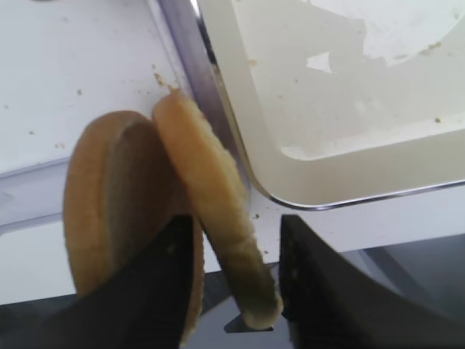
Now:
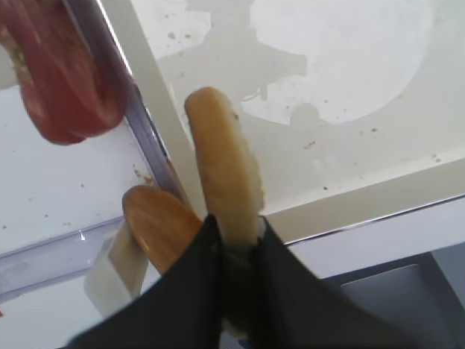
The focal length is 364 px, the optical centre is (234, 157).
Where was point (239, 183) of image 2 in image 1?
moved
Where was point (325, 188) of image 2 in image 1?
[434, 120]
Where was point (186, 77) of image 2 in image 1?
out of view
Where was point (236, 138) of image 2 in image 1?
moved
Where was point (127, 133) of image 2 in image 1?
[146, 12]
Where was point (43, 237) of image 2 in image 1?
[28, 162]
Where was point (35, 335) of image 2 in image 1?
[25, 280]
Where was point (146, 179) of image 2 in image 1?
[171, 89]
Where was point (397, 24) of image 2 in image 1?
out of view
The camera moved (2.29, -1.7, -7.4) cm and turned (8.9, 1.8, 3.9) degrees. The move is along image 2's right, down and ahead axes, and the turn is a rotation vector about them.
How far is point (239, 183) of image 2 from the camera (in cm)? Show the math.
Same point in image 1: it moved, so can't triangulate
Estimated depth ≈ 10.4 cm
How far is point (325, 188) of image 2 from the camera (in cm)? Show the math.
Same point in image 1: (434, 120)
Lens distortion: small
Corrected for the turn = (434, 120) rotated by (-8.9, -1.8, -3.9) degrees = (417, 164)
Disparity in x = 417 - 325 = 92 px
Pixels from centre = 417 - 234 = 183 px
Depth = (focal length * move right - pixels from centre * move ahead) / disparity = (364 * 2.29 - 183 * (-7.4)) / 92 = (833.56 - (-1354.2)) / 92 = 2187.76 / 92 = 23.8 cm
